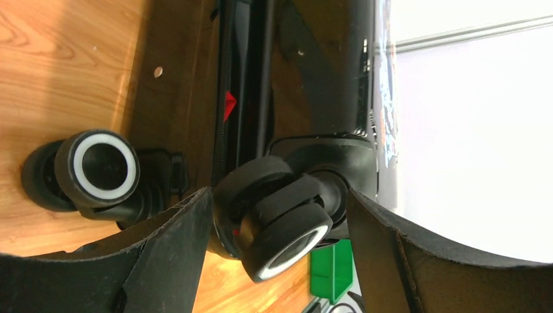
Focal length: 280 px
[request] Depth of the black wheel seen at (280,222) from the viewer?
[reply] Approx. 12.7 centimeters.
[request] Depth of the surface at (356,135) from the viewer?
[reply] Approx. 18.6 centimeters.
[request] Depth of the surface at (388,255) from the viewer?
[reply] Approx. 9.1 centimeters.
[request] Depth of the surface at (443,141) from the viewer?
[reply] Approx. 82.1 centimeters.
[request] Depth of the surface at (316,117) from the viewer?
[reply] Approx. 19.1 centimeters.
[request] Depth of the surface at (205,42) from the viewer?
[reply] Approx. 22.1 centimeters.
